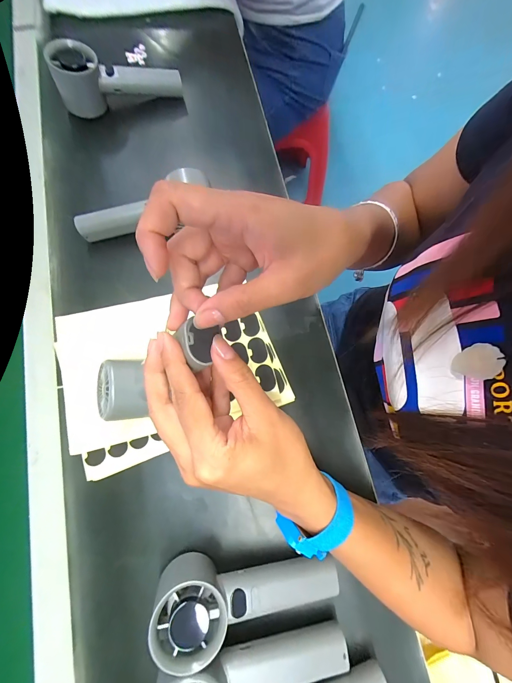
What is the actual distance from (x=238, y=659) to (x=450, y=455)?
23.9cm

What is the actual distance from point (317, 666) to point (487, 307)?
0.317m

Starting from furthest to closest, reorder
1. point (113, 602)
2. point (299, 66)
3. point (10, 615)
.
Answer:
point (299, 66) → point (10, 615) → point (113, 602)

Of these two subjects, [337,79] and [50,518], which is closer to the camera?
[50,518]

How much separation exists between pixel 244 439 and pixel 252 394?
26 mm

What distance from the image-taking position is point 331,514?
0.187 m

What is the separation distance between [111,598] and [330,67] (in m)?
0.975

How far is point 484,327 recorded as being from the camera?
188 millimetres

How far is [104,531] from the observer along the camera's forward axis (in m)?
0.271

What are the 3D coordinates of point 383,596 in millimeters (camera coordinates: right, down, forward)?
(99, 198, 219)

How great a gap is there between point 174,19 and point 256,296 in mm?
546

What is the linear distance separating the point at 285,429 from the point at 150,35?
615 mm

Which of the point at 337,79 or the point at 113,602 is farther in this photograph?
the point at 337,79

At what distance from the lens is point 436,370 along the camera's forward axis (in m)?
0.213

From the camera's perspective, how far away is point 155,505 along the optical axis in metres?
0.287

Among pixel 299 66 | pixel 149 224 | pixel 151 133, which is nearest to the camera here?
pixel 149 224

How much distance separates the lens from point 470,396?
0.632 ft

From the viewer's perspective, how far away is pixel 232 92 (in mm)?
425

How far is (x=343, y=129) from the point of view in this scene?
3.235 ft

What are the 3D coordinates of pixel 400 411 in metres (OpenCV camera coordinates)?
(0.120, 0.058, 0.233)

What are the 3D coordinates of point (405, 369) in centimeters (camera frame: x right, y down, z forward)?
(12.3, 2.3, 23.2)

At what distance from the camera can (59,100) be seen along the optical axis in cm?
37.2

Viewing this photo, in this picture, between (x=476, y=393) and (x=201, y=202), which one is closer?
(x=201, y=202)
